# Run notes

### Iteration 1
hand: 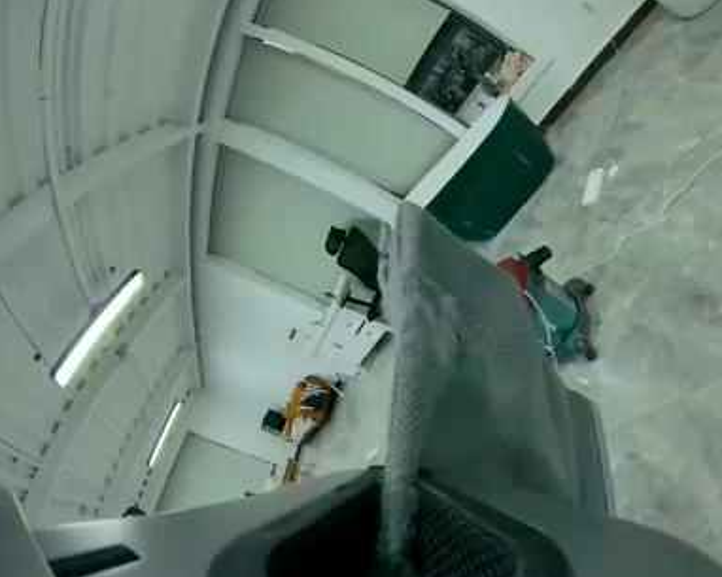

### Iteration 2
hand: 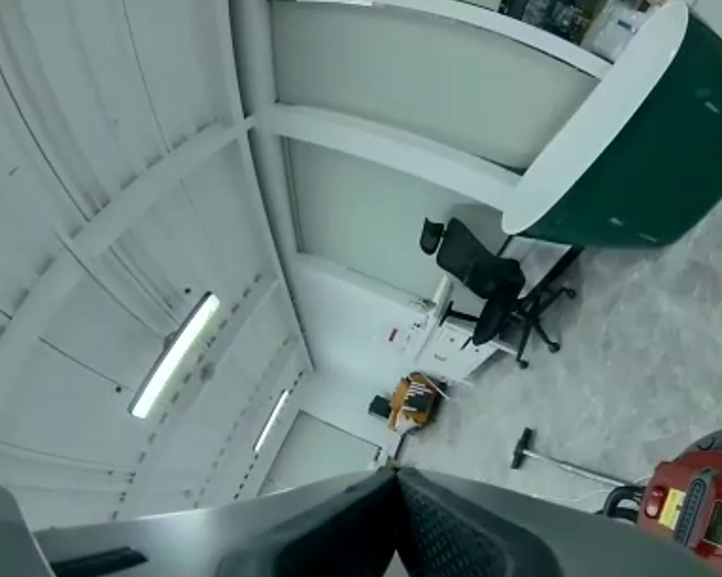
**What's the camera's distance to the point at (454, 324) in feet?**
7.4 ft

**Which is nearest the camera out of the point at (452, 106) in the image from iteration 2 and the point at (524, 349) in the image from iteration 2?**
the point at (452, 106) in the image from iteration 2

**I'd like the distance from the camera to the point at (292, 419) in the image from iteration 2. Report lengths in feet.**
20.1 ft

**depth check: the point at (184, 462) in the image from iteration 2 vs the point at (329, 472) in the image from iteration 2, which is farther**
the point at (329, 472) in the image from iteration 2

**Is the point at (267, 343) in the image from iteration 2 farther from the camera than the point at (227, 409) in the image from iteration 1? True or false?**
false

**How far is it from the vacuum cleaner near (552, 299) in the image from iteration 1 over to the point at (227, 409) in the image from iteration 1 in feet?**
22.3 ft

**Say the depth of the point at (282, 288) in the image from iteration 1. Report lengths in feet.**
12.5 ft

